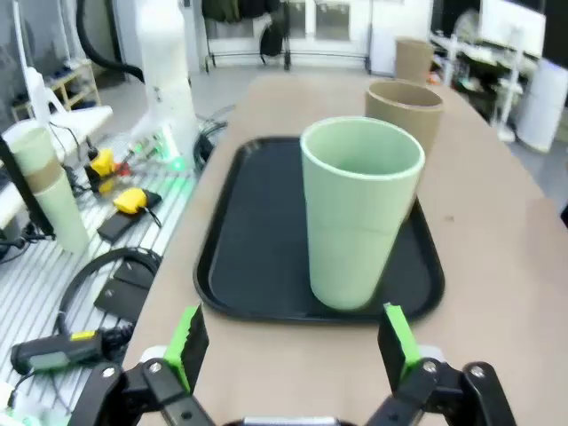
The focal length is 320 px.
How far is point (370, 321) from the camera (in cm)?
28.1
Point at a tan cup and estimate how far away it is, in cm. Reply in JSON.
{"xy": [414, 53], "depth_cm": 55.7}
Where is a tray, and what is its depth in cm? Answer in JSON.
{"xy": [251, 268], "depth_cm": 34.0}
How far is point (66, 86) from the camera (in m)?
2.465
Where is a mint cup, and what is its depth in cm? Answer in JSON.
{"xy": [361, 163], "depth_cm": 26.4}
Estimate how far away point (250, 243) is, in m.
0.369
